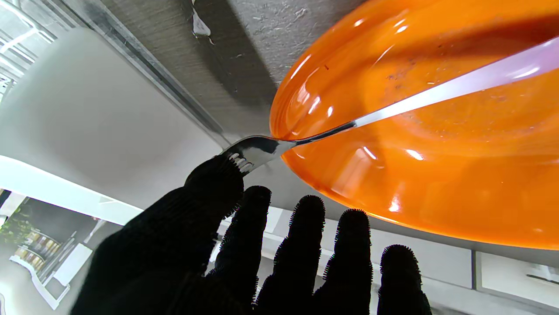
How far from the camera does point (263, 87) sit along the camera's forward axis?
0.172m

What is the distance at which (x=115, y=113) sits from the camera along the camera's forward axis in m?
0.146

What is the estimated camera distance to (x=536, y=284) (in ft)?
0.980

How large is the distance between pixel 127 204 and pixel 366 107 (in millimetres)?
154

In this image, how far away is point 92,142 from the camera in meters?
0.132

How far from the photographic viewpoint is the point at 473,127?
0.431 ft

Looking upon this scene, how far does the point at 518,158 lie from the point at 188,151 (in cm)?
22.2

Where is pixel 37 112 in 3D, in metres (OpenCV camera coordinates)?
(-0.112, -0.026, 0.111)

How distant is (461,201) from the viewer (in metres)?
0.152

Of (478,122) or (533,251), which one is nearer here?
(478,122)

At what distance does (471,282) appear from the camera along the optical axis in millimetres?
323

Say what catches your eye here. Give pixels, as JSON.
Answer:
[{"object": "fork", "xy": [393, 106]}]

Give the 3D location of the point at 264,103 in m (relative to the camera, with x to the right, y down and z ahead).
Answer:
(-0.007, -0.050, 0.189)

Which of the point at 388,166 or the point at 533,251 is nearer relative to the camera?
the point at 388,166

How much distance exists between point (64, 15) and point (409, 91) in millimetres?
231

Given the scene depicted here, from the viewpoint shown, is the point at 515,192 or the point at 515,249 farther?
the point at 515,249

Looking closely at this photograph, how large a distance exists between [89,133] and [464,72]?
0.630ft

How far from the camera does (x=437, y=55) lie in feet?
0.347
